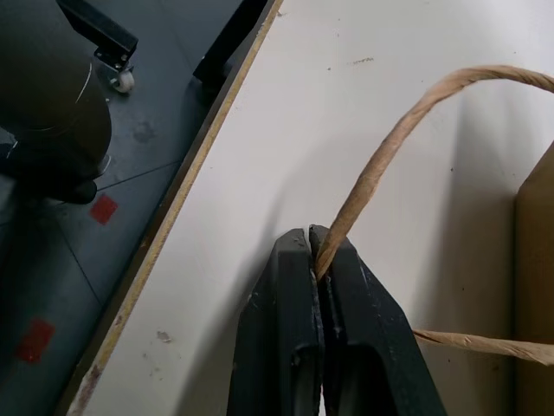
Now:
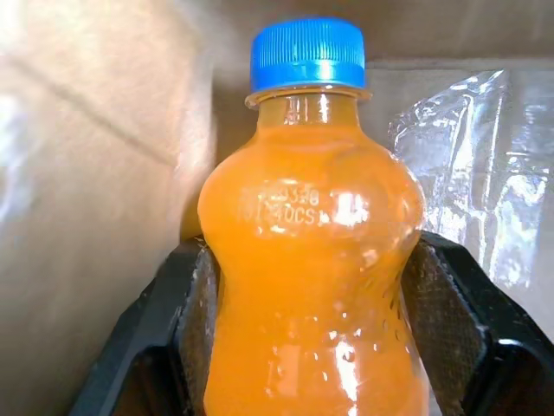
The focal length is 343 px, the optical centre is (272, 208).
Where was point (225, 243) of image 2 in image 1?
out of view
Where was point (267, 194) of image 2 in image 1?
out of view
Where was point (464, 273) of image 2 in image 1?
on the gripper
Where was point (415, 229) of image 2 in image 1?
out of view
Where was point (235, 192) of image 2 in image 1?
out of view
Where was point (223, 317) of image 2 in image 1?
out of view
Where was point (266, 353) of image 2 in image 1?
out of view
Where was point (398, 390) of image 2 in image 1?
out of view
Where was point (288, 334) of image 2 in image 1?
out of view
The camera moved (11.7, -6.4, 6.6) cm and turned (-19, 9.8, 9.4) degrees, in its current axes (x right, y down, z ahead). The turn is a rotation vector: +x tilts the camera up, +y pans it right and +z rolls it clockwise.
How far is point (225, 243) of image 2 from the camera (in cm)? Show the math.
Same point in image 1: out of view, so can't triangulate
Estimated depth ~ 7.9 cm
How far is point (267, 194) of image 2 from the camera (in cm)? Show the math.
Same point in image 1: out of view, so can't triangulate
Estimated depth ~ 7.5 cm
